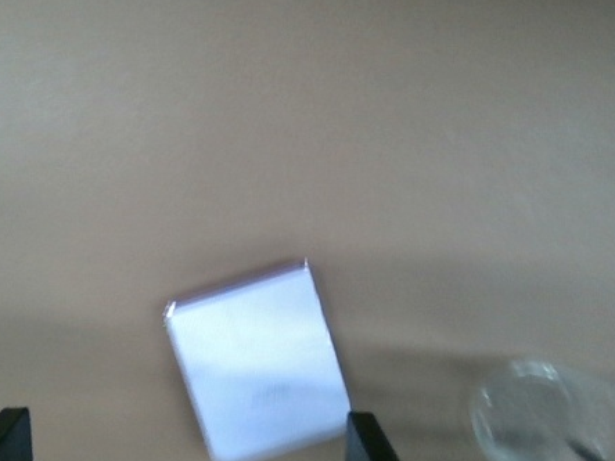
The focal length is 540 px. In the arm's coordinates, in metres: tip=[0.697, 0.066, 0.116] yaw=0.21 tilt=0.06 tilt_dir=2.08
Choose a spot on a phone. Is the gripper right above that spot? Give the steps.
Phone: pixel (258, 363)
Going straight down, the gripper lands at: (209, 337)
Offset right in the image ≈ 0.024 m
Offset up in the image ≈ -0.014 m
Image right, in the arm's axes = (cos(yaw), sin(yaw)) = (cos(0.21), sin(0.21)) = (0.978, 0.208)
Image up, in the arm's axes = (-sin(yaw), cos(yaw)) = (-0.208, 0.978)
Move = offset right × image right + offset up × image up = 0.024 × (0.978, 0.208) + (-0.014) × (-0.208, 0.978) = (0.026, -0.009) m
New position = tip + move = (0.697, 0.066) + (0.026, -0.009) = (0.723, 0.057) m
Length of the move = √(0.026² + (-0.009)²) = 0.028 m
Lined up (within 0.02 m)? 0.028 ≥ 0.02, so no
